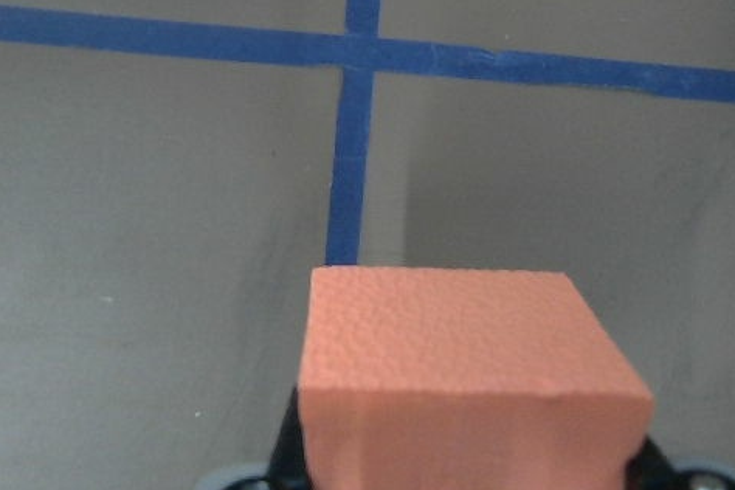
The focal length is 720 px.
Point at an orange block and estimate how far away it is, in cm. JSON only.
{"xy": [472, 402], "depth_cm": 11.4}
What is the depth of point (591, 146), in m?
0.22
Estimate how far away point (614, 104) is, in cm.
22.2
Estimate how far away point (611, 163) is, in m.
0.22
